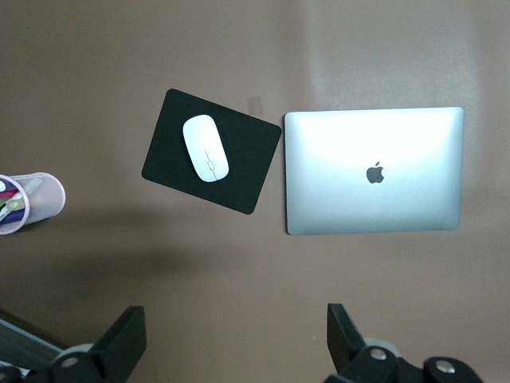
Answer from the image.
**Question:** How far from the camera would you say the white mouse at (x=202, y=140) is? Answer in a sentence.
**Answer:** The white mouse at (x=202, y=140) sits about 0.507 meters away.

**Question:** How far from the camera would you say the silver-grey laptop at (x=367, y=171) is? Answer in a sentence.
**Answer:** The silver-grey laptop at (x=367, y=171) sits about 0.527 meters away.

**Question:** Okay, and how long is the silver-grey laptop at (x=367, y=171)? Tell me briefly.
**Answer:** close to 0.301 meters

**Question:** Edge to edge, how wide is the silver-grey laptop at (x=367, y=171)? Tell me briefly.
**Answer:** The silver-grey laptop at (x=367, y=171): about 0.208 meters.

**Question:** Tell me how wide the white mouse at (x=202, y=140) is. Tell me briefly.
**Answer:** Looks like 0.058 meters.

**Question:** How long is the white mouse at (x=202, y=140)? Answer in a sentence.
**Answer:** I make the white mouse at (x=202, y=140) about 0.112 meters.

